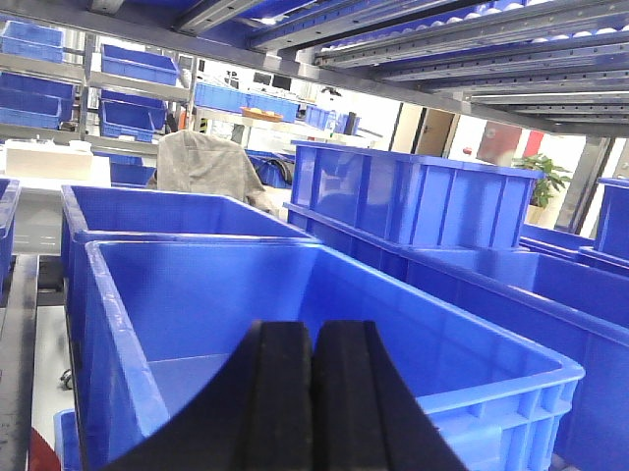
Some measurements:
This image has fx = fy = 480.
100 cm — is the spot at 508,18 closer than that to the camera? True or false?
true

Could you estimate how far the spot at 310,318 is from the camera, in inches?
27.5 in

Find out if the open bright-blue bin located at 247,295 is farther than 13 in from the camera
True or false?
true

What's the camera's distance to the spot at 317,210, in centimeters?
107.4 cm

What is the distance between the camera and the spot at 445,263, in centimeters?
74.4 cm

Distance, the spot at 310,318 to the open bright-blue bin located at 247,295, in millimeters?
96 mm

